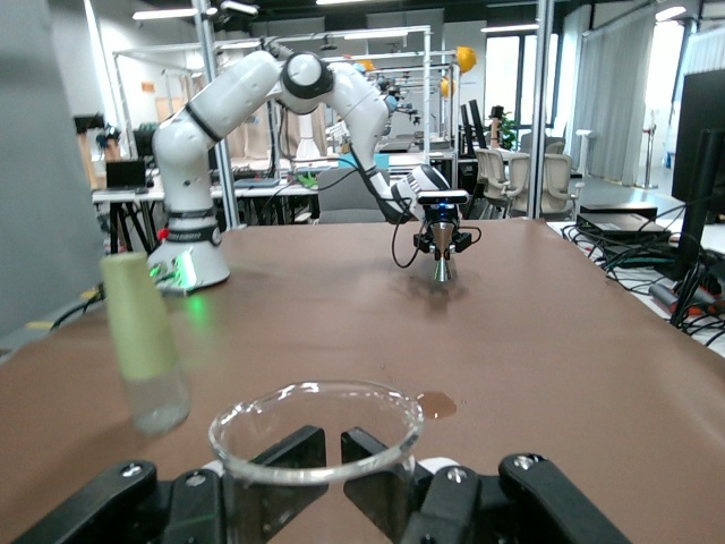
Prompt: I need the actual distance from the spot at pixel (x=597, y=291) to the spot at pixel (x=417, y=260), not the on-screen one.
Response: 0.460 m

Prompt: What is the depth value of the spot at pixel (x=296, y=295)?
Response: 1.015 m

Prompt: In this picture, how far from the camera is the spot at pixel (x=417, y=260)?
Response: 1.226 m

